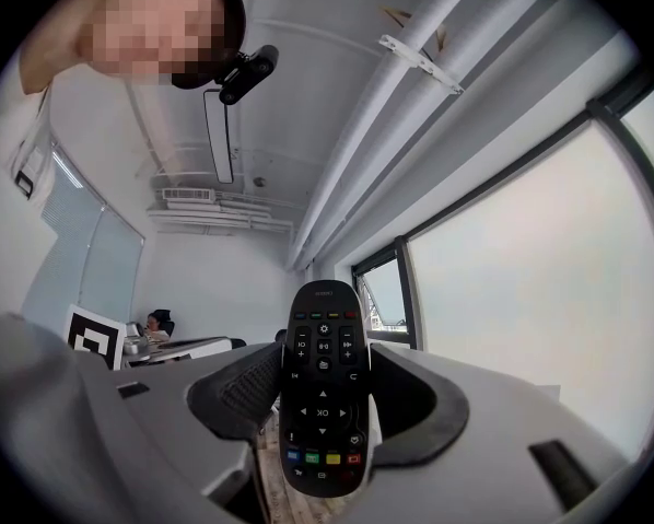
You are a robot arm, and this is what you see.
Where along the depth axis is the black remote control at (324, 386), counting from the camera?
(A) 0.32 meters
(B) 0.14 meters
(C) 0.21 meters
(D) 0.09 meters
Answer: (D) 0.09 meters
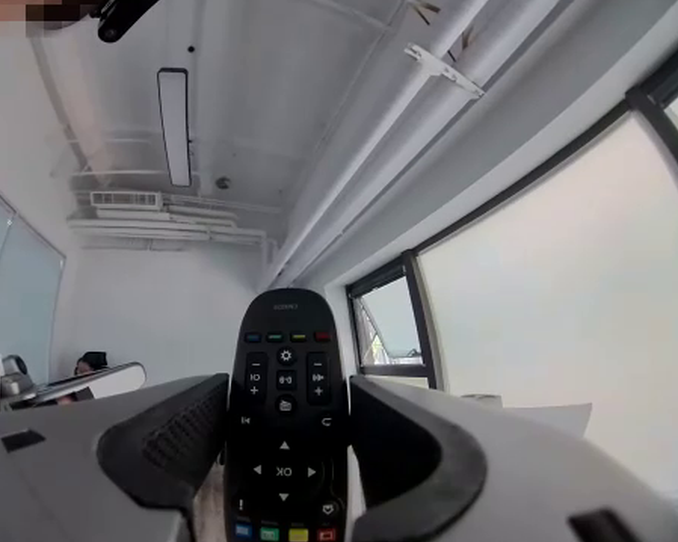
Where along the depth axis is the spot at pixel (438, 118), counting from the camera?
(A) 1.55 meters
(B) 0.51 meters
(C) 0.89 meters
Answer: (C) 0.89 meters
